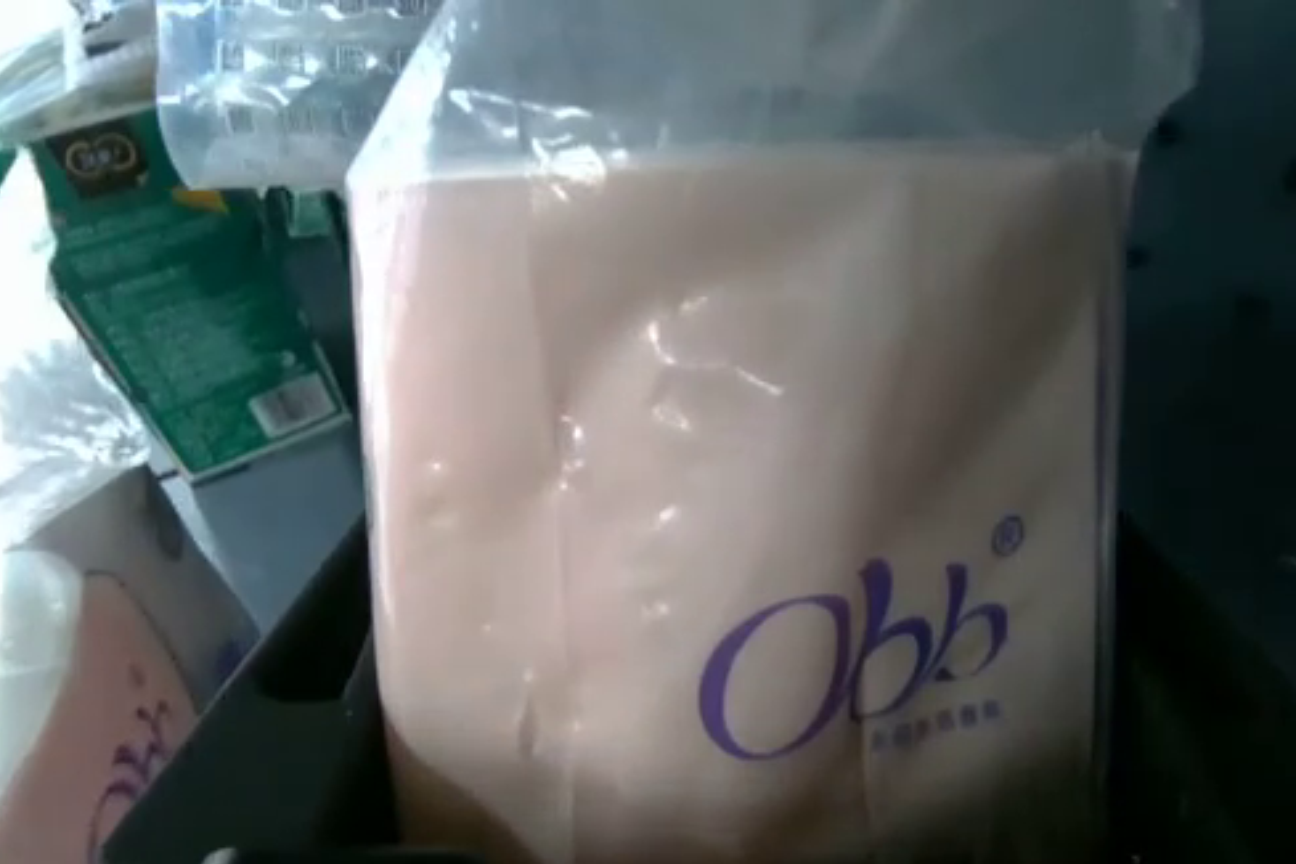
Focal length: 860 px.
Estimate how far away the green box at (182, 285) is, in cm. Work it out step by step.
Actual size ≈ 19.5 cm
Opposite edges: (73, 128), (293, 443)
Size in pixels = √((293 - 73)² + (443 - 128)²) = 384 px
Distance = focal length · actual size / size in pixels = 860 · 19.5 / 384 = 43.7 cm
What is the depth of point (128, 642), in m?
0.18
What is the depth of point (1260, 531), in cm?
20.9
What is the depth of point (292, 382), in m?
0.49
